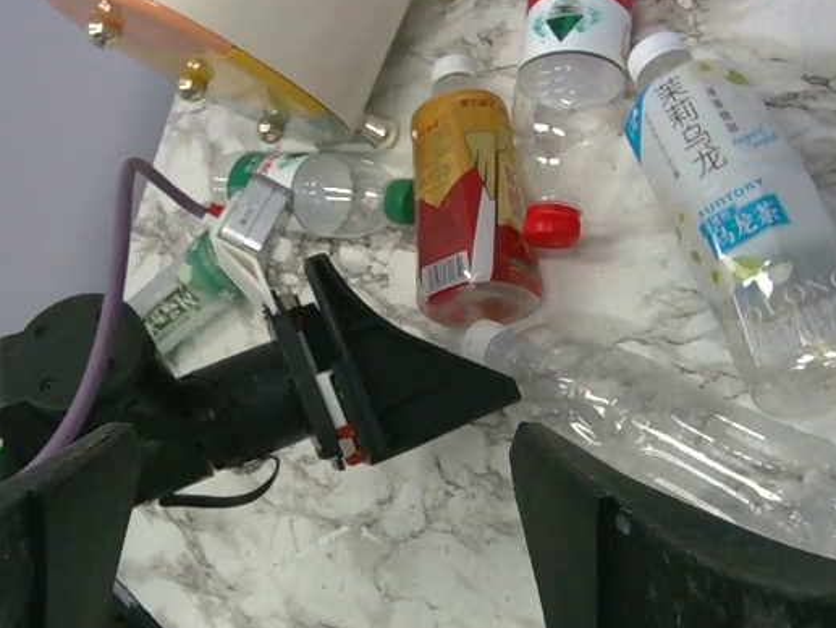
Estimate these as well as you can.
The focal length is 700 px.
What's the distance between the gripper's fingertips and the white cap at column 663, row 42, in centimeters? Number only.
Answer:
34
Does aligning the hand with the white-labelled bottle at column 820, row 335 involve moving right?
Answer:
Yes
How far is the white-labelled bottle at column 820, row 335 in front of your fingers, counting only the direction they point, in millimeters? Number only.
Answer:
97
